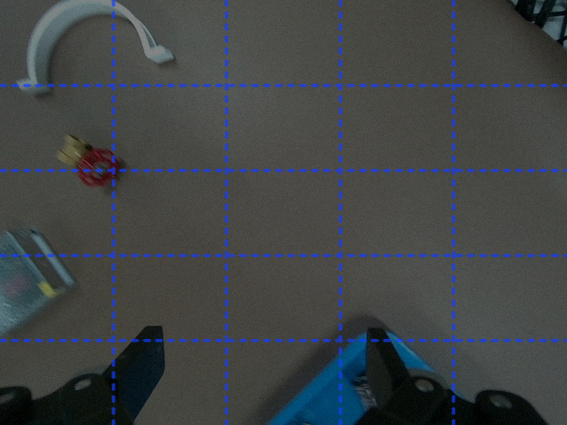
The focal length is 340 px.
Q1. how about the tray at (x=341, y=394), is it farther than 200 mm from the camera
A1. Yes.

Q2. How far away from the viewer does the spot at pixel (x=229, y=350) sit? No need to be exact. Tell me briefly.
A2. Its depth is about 461 mm.

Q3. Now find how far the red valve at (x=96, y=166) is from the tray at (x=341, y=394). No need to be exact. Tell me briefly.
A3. I get 428 mm.

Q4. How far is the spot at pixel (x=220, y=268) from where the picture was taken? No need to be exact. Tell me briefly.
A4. The depth is 456 mm.

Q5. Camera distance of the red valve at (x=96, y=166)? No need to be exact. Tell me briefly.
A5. It's roughly 418 mm from the lens.

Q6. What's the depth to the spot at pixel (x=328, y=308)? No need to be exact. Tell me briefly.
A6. 450 mm or so.

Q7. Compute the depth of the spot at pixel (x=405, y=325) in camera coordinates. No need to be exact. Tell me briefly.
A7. Looks like 444 mm.

